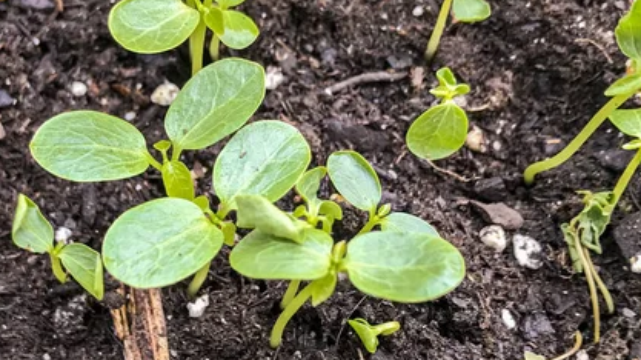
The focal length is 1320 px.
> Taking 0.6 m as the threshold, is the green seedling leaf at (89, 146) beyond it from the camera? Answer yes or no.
no
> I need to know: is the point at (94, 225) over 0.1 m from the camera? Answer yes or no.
yes
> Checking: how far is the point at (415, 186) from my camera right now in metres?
0.305 m
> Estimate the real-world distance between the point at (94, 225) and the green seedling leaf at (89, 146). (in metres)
0.036 m
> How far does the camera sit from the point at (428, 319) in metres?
0.291 m
